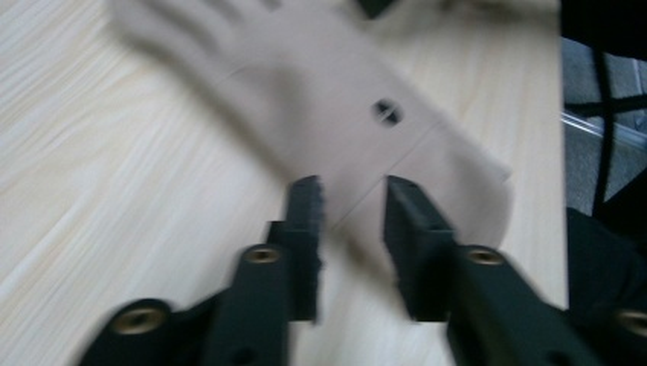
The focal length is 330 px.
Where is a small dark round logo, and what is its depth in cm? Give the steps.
Pixel: (386, 110)
Edge pixels: (376, 102), (397, 122)
Apparent size = sqrt((397 - 376)^2 + (122 - 102)^2) = 29 px
Physical size: about 1.5 cm
Depth = focal length * physical size / apparent size = 330 * 1.5 / 29 = 17.1 cm
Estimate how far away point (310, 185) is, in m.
0.107
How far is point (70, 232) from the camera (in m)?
0.143
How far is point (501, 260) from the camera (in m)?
0.070
